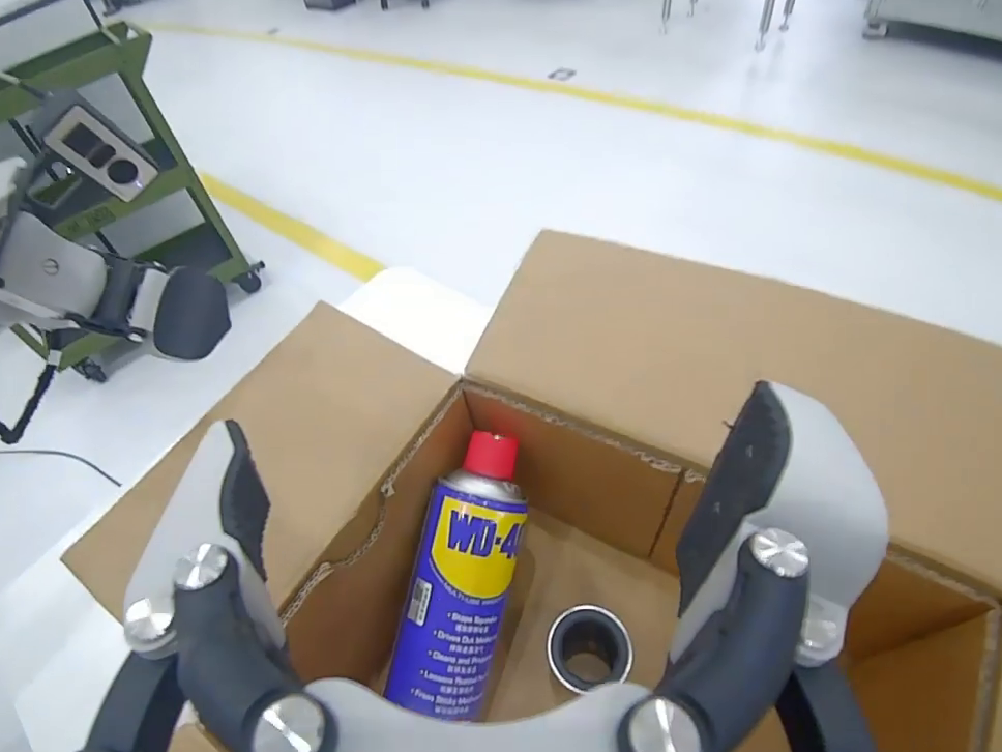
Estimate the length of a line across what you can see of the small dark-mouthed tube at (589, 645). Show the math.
True span: about 5.3 cm
Opposite edges: (547, 658), (629, 634)
Span in the image = sqrt((629 - 547)^2 + (658 - 634)^2) = 85 px
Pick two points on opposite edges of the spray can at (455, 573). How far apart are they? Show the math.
True span: about 6.3 cm
Opposite edges: (414, 563), (510, 586)
Span in the image = sqrt((510 - 414)^2 + (586 - 563)^2) = 99 px
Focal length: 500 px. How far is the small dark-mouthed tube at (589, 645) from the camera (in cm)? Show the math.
Depth = focal length * true span / span in the image = 500 * 5.3 / 85 = 31.2 cm
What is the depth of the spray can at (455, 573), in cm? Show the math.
Depth = focal length * true span / span in the image = 500 * 6.3 / 99 = 31.8 cm
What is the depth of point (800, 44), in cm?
228.6
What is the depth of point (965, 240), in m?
1.370
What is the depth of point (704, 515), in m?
0.097
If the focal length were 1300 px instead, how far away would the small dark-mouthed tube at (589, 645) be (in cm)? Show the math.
Depth = focal length * true span / span in the image = 1300 * 5.3 / 85 = 81.1 cm
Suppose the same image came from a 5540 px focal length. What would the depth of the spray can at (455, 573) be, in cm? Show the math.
Depth = focal length * true span / span in the image = 5540 * 6.3 / 99 = 352.5 cm
